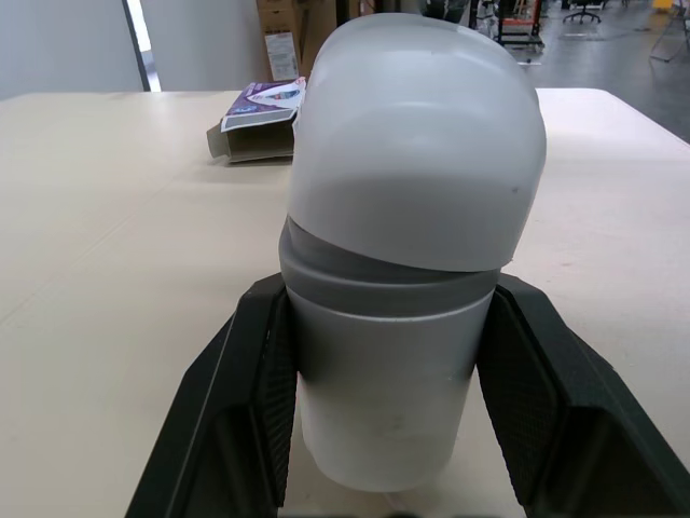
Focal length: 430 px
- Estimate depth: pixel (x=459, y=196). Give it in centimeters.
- 6.2 cm or so.
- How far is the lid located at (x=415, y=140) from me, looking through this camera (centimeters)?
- I'd say 6.1 cm.
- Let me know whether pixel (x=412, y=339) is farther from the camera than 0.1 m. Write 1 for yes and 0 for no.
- 0
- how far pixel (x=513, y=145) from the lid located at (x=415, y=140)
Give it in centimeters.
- It comes to 1.6 cm.
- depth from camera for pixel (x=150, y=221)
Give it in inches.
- About 11.0 in.
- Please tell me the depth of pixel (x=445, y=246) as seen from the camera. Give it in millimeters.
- The depth is 64 mm.
